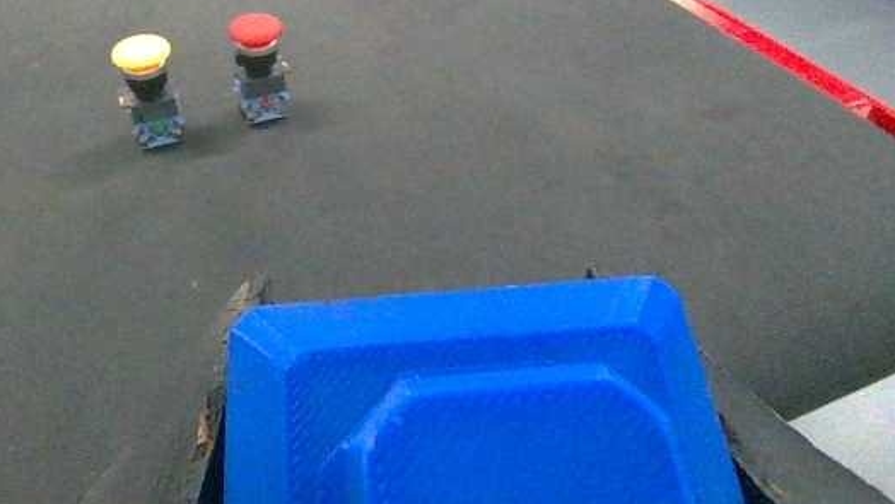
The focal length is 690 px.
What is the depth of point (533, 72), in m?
0.60
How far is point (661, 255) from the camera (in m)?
0.43
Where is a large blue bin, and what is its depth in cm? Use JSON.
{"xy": [542, 416], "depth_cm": 6.1}
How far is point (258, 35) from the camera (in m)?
0.49
